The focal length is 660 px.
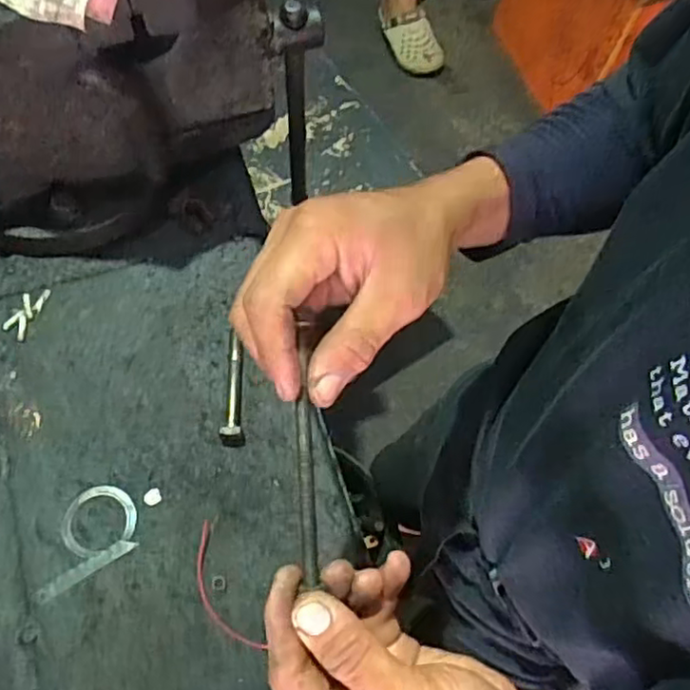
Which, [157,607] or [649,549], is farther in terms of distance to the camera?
[157,607]

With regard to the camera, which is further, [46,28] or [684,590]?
[46,28]

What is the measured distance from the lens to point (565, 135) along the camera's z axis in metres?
0.400

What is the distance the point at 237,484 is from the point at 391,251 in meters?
0.378

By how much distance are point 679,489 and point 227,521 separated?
0.412 meters

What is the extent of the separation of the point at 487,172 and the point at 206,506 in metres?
0.400

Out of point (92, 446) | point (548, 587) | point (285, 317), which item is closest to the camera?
point (285, 317)

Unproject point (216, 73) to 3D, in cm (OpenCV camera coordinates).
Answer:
(-12.5, -26.4, 64.3)

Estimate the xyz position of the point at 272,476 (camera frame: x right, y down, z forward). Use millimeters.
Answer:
(-69, 125, 626)

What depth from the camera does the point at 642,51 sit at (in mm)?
396

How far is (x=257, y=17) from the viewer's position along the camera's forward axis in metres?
0.592

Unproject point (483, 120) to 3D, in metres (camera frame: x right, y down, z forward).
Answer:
(0.395, -0.642, 1.887)

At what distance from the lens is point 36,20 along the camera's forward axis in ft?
1.564

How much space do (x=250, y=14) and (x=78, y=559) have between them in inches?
19.80

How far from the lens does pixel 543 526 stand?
1.323 ft

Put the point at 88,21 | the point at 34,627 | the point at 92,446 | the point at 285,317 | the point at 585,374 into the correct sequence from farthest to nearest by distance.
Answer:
the point at 92,446 → the point at 34,627 → the point at 88,21 → the point at 585,374 → the point at 285,317

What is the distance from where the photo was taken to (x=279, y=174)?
1160 millimetres

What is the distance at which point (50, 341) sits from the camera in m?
0.659

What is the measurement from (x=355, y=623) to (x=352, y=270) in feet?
0.521

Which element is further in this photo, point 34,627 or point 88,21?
point 34,627

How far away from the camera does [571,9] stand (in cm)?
159.7

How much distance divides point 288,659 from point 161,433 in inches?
14.51

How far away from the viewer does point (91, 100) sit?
1.948 feet
